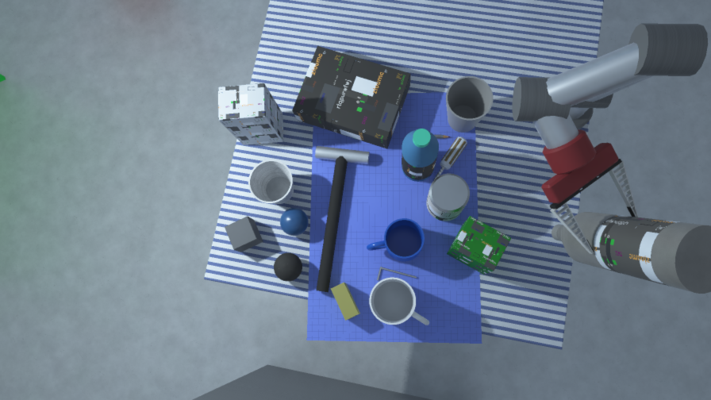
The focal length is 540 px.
Along the camera's viewing axis, the ball at pixel (287,267) is forty-one inches out.
Checking the cup at pixel (271,182) against point (653,22), the farther from the camera turns out to be point (653,22).
Relative to the camera, point (247,129) sits at a depth of forty-one inches.
From where the picture was taken, the box at pixel (250,113) is about thirty-nine inches away.
